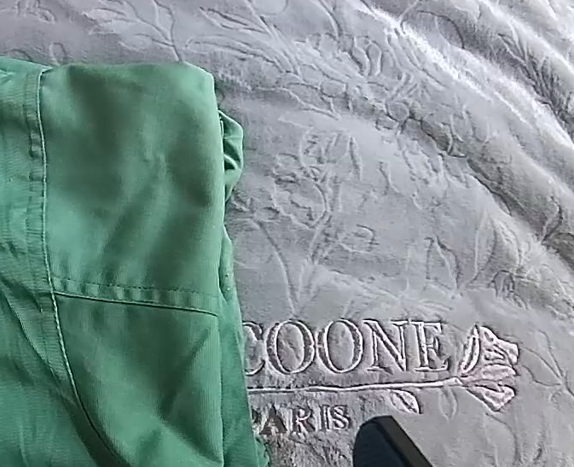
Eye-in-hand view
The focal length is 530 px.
What's farther from the viewpoint: point (428, 233) or point (126, 232)?
Point (428, 233) is the farther one.

How far away from the viewer does point (482, 216) sit, in centimetres?
About 35.1 centimeters from the camera.

how far away is point (300, 314) from the camera in this shot
(in centimetres)
It's about 30.7 centimeters away.

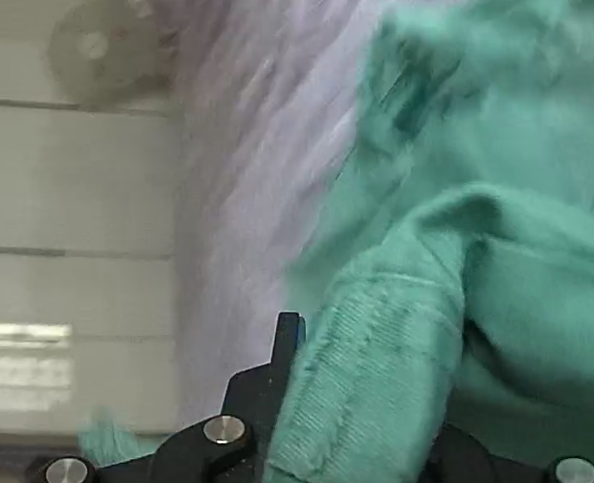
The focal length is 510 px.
What's farther from the viewpoint: point (36, 128) or point (454, 110)?
Point (36, 128) is the farther one.

How far away from the viewer does point (361, 9) sit, in centimetres?
About 49.4 centimeters from the camera.

how far away is point (64, 7) from the camera in this shot
(in centimetres)
It's about 212.8 centimeters away.

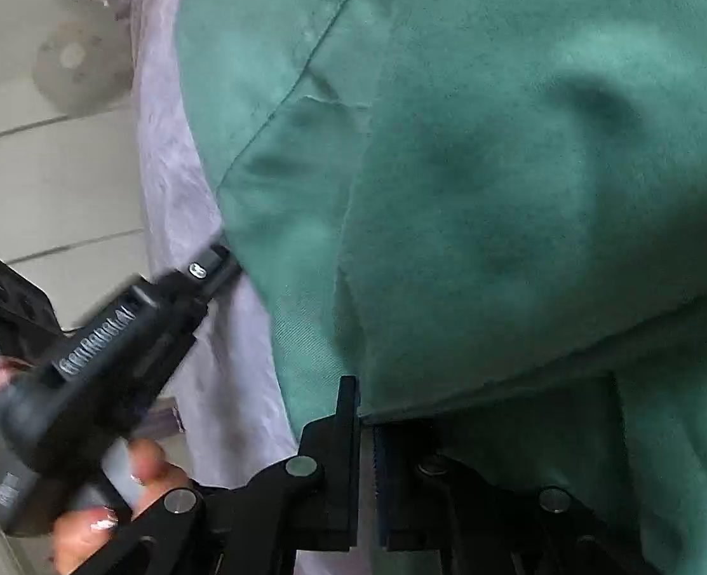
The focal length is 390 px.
What's farther from the viewpoint: point (257, 351) or point (487, 380)?
Point (257, 351) is the farther one.

How far away from the viewer does point (422, 272) sit, in centimetres?
About 7.5 centimeters from the camera.

how far away is point (562, 16) from the camera in this shot
(in centimetres)
It's about 4.6 centimeters away.

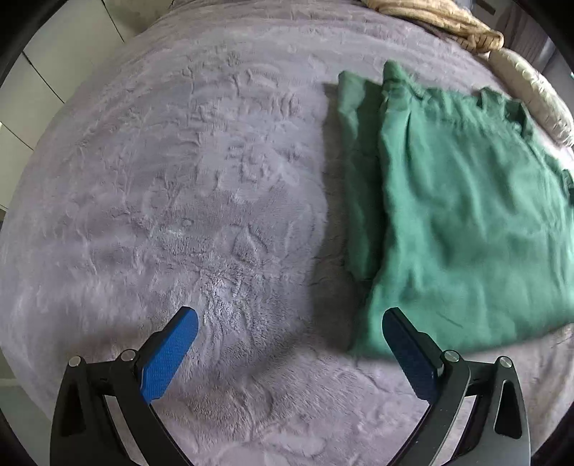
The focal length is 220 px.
How far away from the viewer does point (180, 115) sit, in centimetres?
About 17.8 centimeters from the camera.

how far away is point (223, 102) from the camera in this shot
(in centimetres)
It's about 18.0 centimeters away.

